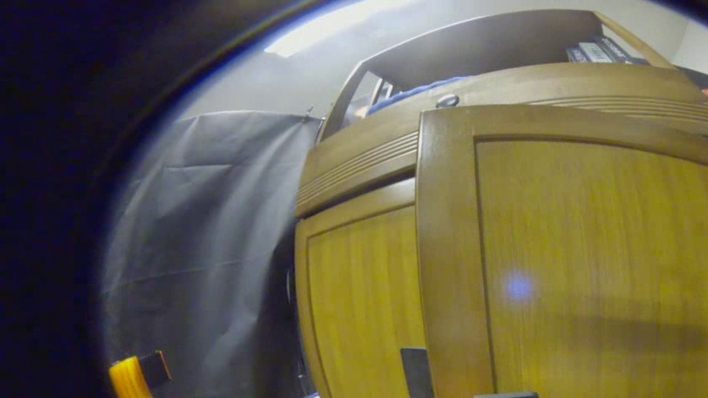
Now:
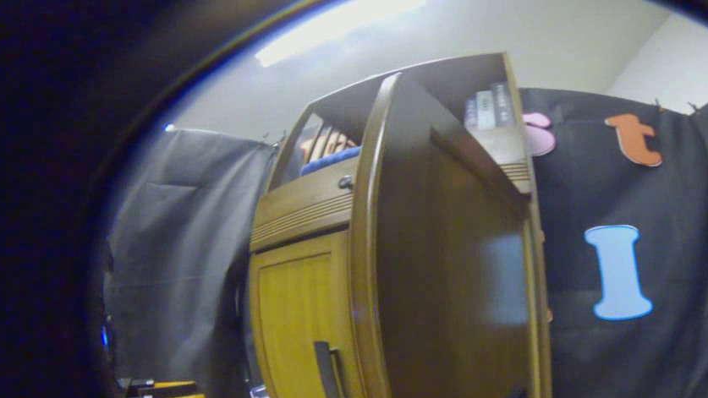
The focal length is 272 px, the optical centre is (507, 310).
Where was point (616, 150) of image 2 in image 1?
out of view
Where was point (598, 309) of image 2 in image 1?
out of view
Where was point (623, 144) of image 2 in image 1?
out of view
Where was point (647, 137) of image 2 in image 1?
out of view
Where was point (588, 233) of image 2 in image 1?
out of view
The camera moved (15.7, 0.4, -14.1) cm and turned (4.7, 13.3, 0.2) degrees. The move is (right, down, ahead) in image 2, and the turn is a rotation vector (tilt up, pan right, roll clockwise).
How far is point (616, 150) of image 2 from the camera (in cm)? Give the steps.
In image 1: out of view, so can't triangulate
Depth ≈ 74.5 cm
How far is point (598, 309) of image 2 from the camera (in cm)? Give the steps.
In image 1: out of view, so can't triangulate
Depth ≈ 75.1 cm
